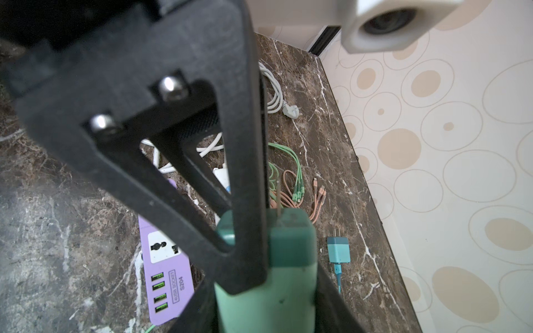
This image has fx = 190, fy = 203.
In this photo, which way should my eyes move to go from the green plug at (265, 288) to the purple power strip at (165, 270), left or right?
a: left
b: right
a
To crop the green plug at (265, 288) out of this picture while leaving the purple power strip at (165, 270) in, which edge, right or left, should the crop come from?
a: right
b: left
a
